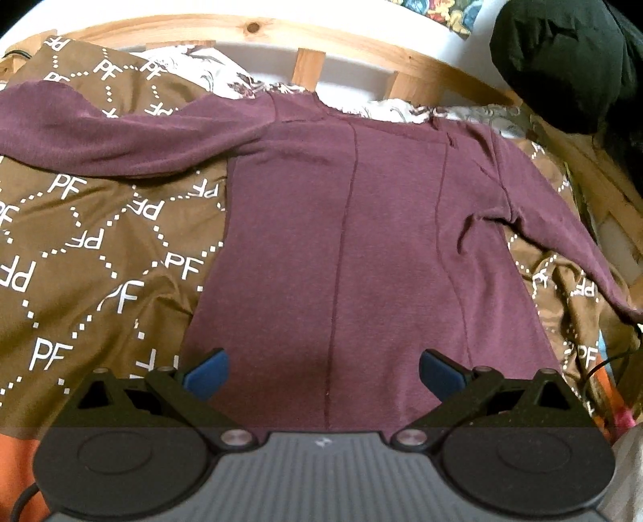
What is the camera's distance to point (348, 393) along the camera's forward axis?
0.691ft

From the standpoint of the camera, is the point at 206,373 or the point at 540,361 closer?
the point at 206,373

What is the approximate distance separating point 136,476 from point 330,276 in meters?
0.235

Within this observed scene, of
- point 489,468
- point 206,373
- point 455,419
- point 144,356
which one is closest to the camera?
point 489,468

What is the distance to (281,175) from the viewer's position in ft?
1.001

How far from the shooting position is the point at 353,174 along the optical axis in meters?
0.332

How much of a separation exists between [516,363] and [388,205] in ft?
0.745

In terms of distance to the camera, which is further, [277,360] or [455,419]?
[277,360]

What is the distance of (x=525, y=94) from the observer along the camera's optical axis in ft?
1.051

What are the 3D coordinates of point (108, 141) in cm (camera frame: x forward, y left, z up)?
(20.2, 20.1, 12.7)

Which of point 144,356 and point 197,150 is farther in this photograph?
point 197,150

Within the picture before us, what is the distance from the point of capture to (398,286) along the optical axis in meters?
0.281

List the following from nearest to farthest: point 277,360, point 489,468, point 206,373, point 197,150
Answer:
point 489,468, point 206,373, point 277,360, point 197,150

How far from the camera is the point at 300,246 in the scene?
0.895 ft

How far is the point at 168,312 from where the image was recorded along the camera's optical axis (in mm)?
191

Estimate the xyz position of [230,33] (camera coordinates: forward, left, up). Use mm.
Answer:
(338, 151, 390)

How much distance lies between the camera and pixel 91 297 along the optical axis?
0.557 ft

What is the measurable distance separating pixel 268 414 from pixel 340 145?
0.301 m

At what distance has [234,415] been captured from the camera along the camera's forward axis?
0.175 metres

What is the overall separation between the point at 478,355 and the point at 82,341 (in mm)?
334

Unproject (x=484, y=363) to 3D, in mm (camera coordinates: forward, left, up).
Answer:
(250, -154, -82)

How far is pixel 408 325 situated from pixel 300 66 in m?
0.452

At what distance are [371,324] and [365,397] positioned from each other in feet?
0.214
